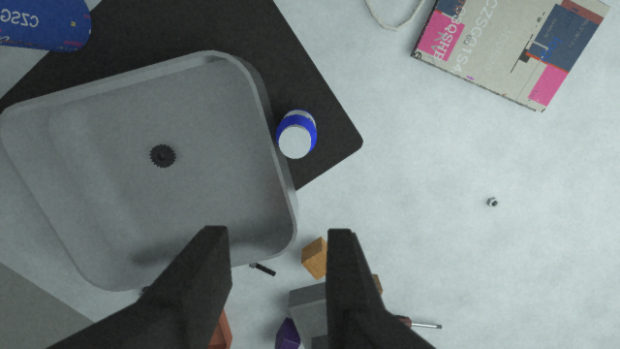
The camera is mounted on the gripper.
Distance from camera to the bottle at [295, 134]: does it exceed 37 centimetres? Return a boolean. False
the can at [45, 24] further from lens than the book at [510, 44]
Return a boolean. False
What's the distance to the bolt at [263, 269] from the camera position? 41.4 centimetres
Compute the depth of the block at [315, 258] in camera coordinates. 37.7 centimetres
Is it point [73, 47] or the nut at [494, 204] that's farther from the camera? The nut at [494, 204]
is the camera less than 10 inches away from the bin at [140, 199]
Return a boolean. False
